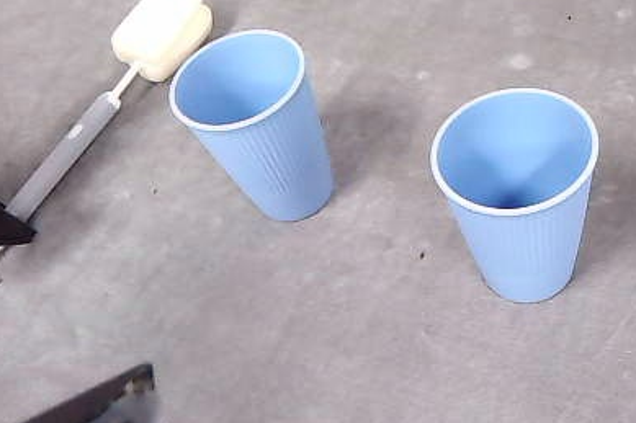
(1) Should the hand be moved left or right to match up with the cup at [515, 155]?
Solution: right
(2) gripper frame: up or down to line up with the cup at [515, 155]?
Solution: down
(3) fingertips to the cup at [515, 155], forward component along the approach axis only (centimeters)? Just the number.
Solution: 29.1
